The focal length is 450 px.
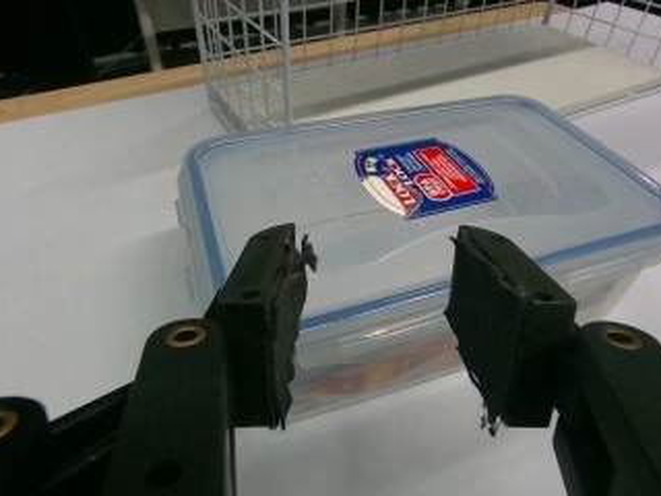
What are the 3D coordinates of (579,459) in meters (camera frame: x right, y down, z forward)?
(0.037, 0.031, 0.065)

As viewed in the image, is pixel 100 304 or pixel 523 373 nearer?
pixel 523 373

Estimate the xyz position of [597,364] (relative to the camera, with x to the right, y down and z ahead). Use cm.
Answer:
(3.8, 1.6, 6.2)

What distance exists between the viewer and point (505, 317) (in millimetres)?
78

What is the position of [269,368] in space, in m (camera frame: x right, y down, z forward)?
(-0.010, 0.021, 0.077)

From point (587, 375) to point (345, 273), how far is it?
0.315ft

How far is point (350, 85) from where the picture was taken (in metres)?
0.384

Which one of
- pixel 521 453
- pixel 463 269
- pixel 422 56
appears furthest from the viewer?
pixel 422 56

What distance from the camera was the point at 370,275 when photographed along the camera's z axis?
15.4cm

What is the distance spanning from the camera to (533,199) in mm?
185

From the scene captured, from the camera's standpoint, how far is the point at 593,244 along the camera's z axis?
0.548ft

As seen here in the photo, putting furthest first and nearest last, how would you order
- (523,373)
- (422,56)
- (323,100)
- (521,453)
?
(422,56)
(323,100)
(521,453)
(523,373)

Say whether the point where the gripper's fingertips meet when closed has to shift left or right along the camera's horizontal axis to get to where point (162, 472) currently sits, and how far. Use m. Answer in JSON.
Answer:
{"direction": "left", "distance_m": 0.029}

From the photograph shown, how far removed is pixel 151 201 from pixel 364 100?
18.6cm

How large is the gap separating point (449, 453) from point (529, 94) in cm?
32.3

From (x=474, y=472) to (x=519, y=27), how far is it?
495 millimetres

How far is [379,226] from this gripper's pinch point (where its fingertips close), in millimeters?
61

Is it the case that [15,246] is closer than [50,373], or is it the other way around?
[50,373]

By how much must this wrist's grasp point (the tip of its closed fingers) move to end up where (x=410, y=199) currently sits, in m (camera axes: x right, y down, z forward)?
(0.022, -0.022, 0.072)

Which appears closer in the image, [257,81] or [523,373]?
[523,373]

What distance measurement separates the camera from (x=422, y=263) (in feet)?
0.520

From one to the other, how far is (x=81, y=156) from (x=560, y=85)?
1.320 feet

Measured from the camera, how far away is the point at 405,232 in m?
0.169

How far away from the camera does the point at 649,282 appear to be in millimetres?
246

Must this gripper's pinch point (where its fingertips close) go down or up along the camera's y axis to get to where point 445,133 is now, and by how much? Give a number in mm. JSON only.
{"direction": "up", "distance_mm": 59}

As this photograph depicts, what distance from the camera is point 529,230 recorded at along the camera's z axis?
172 mm

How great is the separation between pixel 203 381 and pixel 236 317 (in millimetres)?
15
